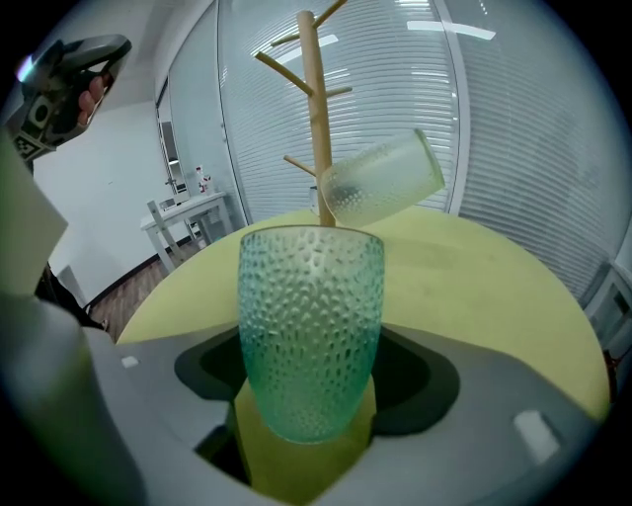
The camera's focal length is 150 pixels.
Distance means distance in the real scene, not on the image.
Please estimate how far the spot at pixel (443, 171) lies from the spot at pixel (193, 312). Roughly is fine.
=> 676 mm
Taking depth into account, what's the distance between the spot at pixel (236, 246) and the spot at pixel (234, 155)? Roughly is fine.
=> 779 mm
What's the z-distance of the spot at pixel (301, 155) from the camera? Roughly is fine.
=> 562 mm
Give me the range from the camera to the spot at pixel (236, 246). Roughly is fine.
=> 290 mm
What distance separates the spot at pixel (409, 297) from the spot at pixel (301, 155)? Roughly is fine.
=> 635 mm
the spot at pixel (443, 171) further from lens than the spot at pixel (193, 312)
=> yep
